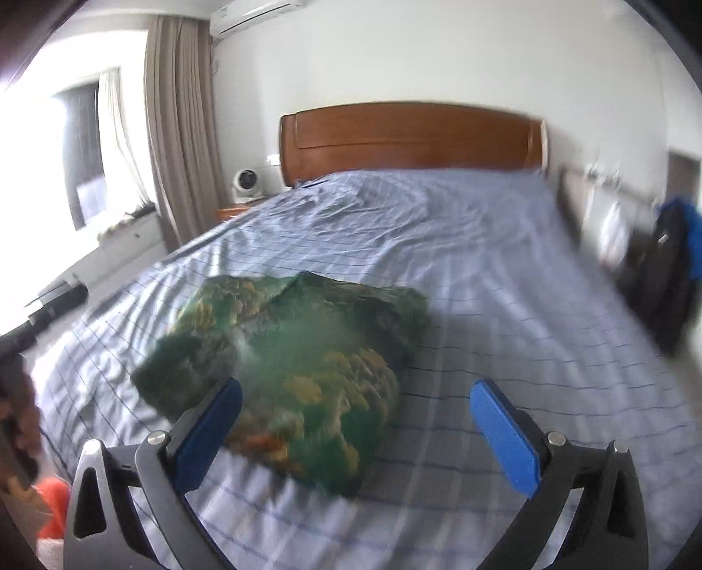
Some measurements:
Depth to the surface at (313, 322), please. Answer in cm. Roughly is fine. Leave out the unit.
=> 31
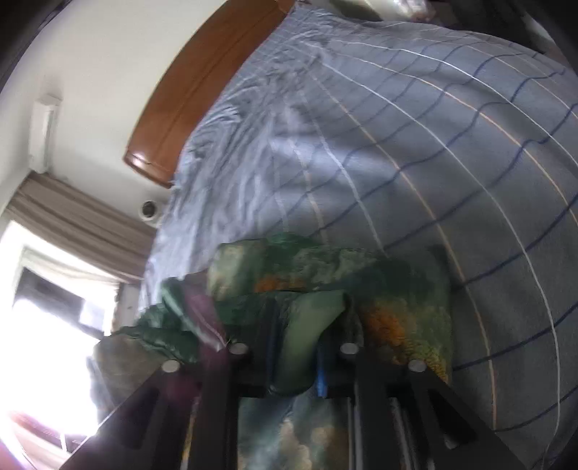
Depth to the surface at (290, 355), please. Answer in cm. Roughly is fine. Leave out the unit.
=> 9
